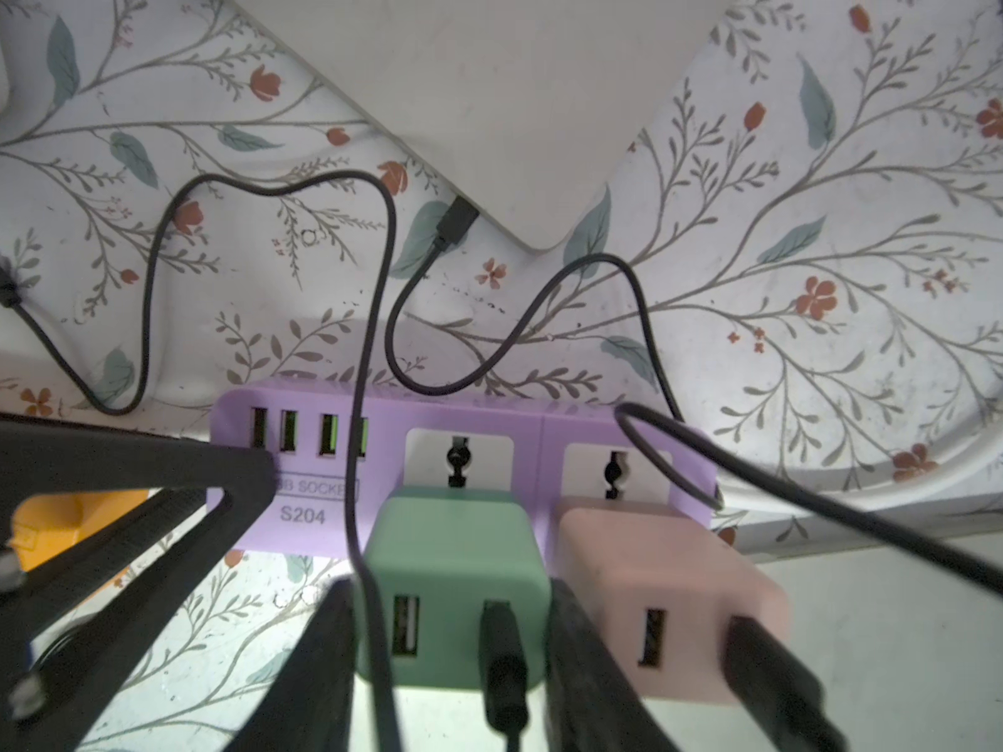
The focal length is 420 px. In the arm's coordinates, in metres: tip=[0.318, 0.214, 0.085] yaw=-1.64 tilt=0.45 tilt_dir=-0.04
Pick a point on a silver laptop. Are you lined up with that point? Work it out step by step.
Silver laptop: pixel (491, 98)
Going straight down, the gripper lands at: (452, 608)
Error right in the image ~ 0.011 m
Error up in the image ~ 0.139 m
Image right, in the arm's axes = (cos(yaw), sin(yaw)) = (cos(-1.64), sin(-1.64)) = (-0.069, -0.998)
Image up, in the arm's axes = (-sin(yaw), cos(yaw)) = (0.998, -0.069)
Move = error right * image right + error up * image up = 0.011 * (-0.069, -0.998) + 0.139 * (0.998, -0.069) = (0.138, -0.021) m
Target = tip + move = (0.318, 0.214) + (0.138, -0.021) = (0.456, 0.193) m
Distance to move = sqrt(0.138**2 + (-0.021)**2) = 0.140 m
Lined up (within 0.02 m)? 0.140 >= 0.02, so no
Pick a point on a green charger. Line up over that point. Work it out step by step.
Green charger: pixel (451, 554)
Going straight down, the gripper lands at: (452, 608)
Error right in the image ~ -0.001 m
Error up in the image ~ 0.014 m
Image right, in the arm's axes = (cos(yaw), sin(yaw)) = (cos(-1.64), sin(-1.64)) = (-0.069, -0.998)
Image up, in the arm's axes = (-sin(yaw), cos(yaw)) = (0.998, -0.069)
Move = error right * image right + error up * image up = -0.001 * (-0.069, -0.998) + 0.014 * (0.998, -0.069) = (0.014, 0.000) m
Target = tip + move = (0.318, 0.214) + (0.014, 0.000) = (0.332, 0.214) m
Distance to move = sqrt(0.014**2 + 0.000**2) = 0.014 m
Lined up before moving (within 0.02 m)? 0.014 < 0.02, so yes
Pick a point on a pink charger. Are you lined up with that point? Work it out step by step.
Pink charger: pixel (661, 586)
Going straight down, the gripper lands at: (452, 608)
Error right in the image ~ 0.046 m
Error up in the image ~ 0.006 m
Image right, in the arm's axes = (cos(yaw), sin(yaw)) = (cos(-1.64), sin(-1.64)) = (-0.069, -0.998)
Image up, in the arm's axes = (-sin(yaw), cos(yaw)) = (0.998, -0.069)
Move = error right * image right + error up * image up = 0.046 * (-0.069, -0.998) + 0.006 * (0.998, -0.069) = (0.003, -0.046) m
Target = tip + move = (0.318, 0.214) + (0.003, -0.046) = (0.321, 0.168) m
Distance to move = sqrt(0.003**2 + (-0.046)**2) = 0.046 m
Lined up (within 0.02 m)? 0.046 >= 0.02, so no
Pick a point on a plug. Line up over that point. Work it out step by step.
Plug: pixel (456, 225)
Going straight down, the gripper lands at: (452, 608)
Error right in the image ~ -0.001 m
Error up in the image ~ 0.098 m
Image right, in the arm's axes = (cos(yaw), sin(yaw)) = (cos(-1.64), sin(-1.64)) = (-0.069, -0.998)
Image up, in the arm's axes = (-sin(yaw), cos(yaw)) = (0.998, -0.069)
Move = error right * image right + error up * image up = -0.001 * (-0.069, -0.998) + 0.098 * (0.998, -0.069) = (0.098, -0.006) m
Target = tip + move = (0.318, 0.214) + (0.098, -0.006) = (0.416, 0.208) m
Distance to move = sqrt(0.098**2 + (-0.006)**2) = 0.098 m
Lined up before moving (within 0.02 m)? 0.098 >= 0.02, so no
